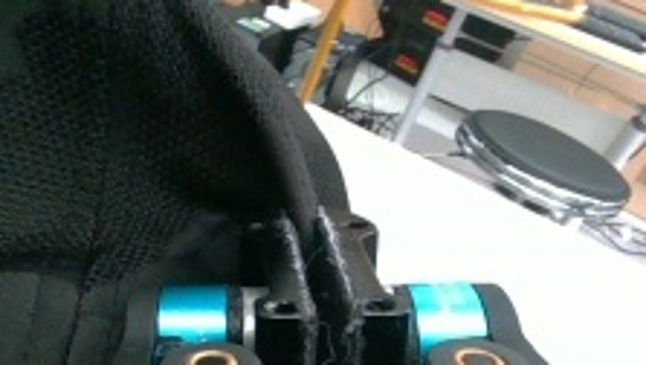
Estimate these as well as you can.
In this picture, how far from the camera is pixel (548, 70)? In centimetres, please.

about 211 cm

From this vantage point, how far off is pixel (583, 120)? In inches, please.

about 80 in

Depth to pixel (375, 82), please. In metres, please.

about 2.47 m

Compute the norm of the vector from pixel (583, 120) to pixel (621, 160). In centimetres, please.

about 16 cm

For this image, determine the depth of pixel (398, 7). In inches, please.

about 110 in

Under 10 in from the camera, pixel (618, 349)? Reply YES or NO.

NO

